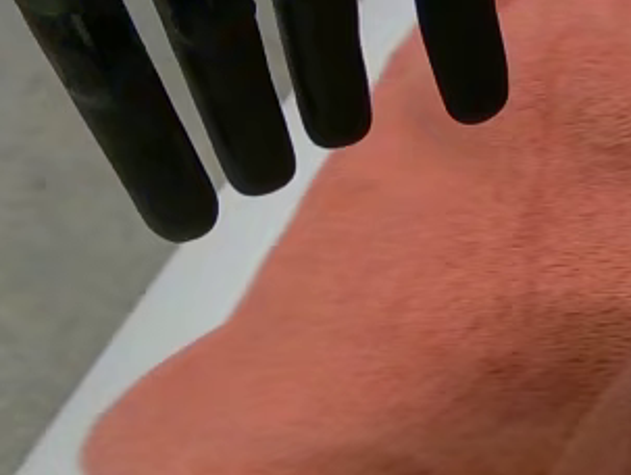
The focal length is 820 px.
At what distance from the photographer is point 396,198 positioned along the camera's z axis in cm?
36.4

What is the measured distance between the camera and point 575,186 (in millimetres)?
264

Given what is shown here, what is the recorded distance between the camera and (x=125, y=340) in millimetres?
585

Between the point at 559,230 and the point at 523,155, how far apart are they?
5.5cm

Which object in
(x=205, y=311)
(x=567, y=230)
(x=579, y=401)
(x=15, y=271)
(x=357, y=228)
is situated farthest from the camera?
(x=15, y=271)

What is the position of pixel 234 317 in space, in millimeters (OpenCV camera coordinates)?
(-38, 39, 404)

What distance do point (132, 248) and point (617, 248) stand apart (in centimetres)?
45.4

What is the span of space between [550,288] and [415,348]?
0.054 metres

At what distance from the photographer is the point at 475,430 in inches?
8.82

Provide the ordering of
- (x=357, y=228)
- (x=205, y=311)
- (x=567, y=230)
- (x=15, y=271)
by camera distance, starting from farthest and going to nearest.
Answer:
1. (x=15, y=271)
2. (x=205, y=311)
3. (x=357, y=228)
4. (x=567, y=230)

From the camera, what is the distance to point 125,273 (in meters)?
0.623

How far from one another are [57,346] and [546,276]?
1.446 ft

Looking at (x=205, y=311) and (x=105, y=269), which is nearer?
(x=205, y=311)

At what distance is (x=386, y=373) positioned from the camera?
27.5cm

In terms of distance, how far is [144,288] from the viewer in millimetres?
628

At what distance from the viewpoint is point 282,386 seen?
0.322 metres

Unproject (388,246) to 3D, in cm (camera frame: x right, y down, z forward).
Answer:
(3.0, 0.4, 33.7)

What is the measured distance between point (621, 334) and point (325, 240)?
0.201 meters

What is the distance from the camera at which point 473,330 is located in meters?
0.254

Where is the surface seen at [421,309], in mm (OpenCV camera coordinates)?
(37, 25, 283)

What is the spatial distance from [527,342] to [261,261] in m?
0.248

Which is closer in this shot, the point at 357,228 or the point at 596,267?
the point at 596,267
